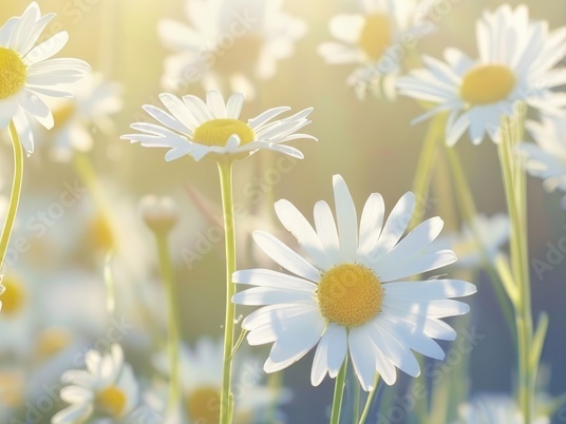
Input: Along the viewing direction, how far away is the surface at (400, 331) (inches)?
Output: 9.4 in
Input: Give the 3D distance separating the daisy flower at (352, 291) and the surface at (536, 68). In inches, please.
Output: 4.8 in
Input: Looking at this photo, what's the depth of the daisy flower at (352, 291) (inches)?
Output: 9.6 in
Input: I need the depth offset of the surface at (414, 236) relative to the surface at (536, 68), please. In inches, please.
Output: -3.6 in
